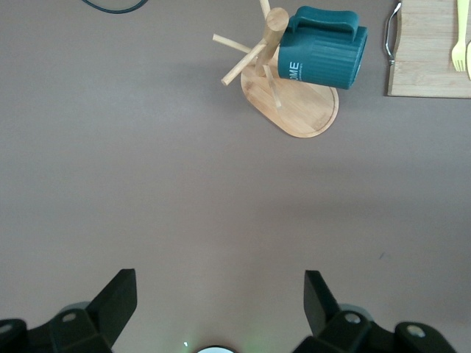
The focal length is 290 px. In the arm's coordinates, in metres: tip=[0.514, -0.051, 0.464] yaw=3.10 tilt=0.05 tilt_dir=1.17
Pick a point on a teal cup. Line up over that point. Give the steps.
Teal cup: pixel (322, 43)
Going straight down, the gripper lands at: (237, 178)
Gap right in the image ≈ 0.113 m
Gap up in the image ≈ 0.197 m
Image right, in the arm's axes = (cos(yaw), sin(yaw)) = (cos(3.10), sin(3.10)) = (-0.999, 0.042)
Image up, in the arm's axes = (-sin(yaw), cos(yaw)) = (-0.042, -0.999)
Move = gap right * image right + gap up * image up = 0.113 * (-0.999, 0.042) + 0.197 * (-0.042, -0.999) = (-0.121, -0.192) m
Goal = tip + move = (0.514, -0.051) + (-0.121, -0.192) = (0.393, -0.243) m
Distance to move = sqrt((-0.121)^2 + (-0.192)^2) = 0.227 m
Lined up before moving (within 0.02 m)? 0.227 >= 0.02, so no
